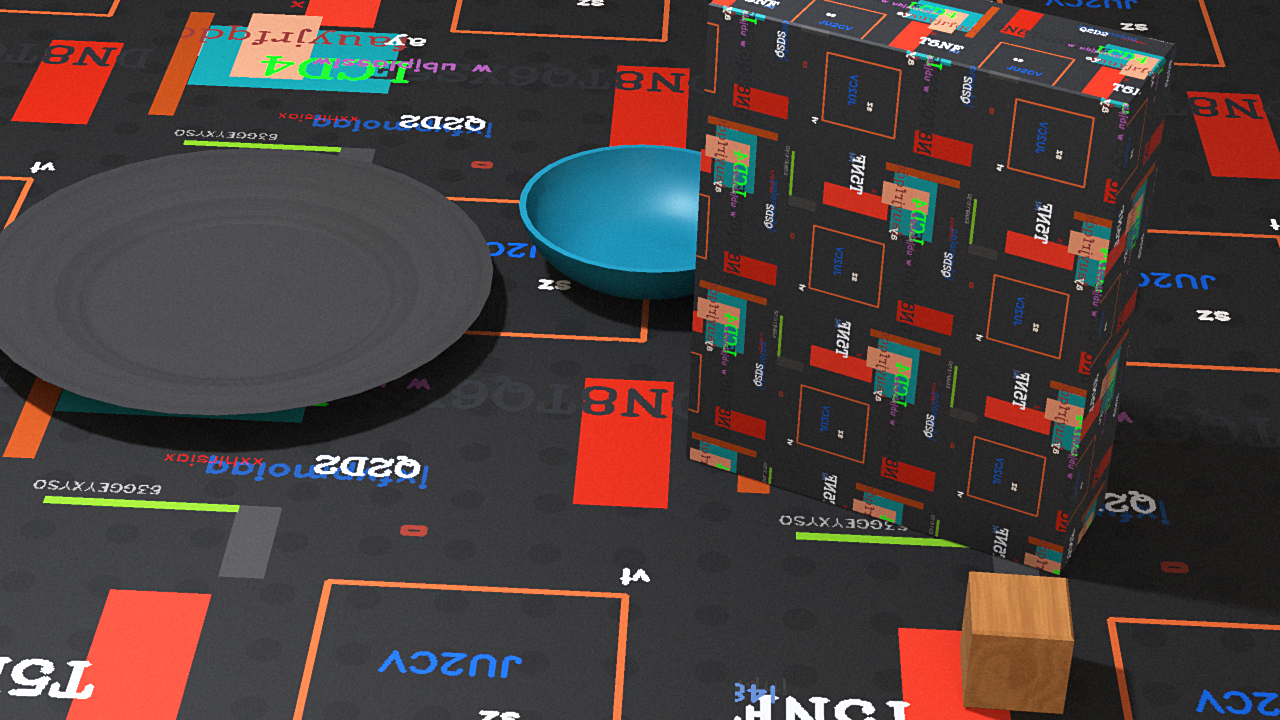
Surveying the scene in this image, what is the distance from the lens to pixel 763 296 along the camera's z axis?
3.315 ft

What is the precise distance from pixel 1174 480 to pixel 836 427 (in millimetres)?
150

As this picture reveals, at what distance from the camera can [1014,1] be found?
4.752 ft

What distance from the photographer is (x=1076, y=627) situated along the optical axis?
984mm

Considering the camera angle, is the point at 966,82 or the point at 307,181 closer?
the point at 966,82

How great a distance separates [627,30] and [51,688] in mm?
589

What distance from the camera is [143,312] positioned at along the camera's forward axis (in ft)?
3.749

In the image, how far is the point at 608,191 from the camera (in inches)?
48.18

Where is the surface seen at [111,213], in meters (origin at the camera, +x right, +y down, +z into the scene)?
(-0.244, -0.068, 1.199)

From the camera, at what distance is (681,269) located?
113.3 centimetres

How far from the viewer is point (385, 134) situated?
1.296m

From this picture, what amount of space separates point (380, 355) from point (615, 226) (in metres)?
0.161

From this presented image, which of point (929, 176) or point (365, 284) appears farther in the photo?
point (365, 284)

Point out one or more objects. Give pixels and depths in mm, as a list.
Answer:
- bowl (619, 219): 1220 mm
- plate (238, 281): 1167 mm

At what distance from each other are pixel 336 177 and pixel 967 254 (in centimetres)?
38.0

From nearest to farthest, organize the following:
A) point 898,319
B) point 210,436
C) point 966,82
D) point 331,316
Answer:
1. point 966,82
2. point 898,319
3. point 210,436
4. point 331,316

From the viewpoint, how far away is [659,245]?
1.205 m

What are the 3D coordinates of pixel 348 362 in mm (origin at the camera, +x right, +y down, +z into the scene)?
(-124, 1, 1104)
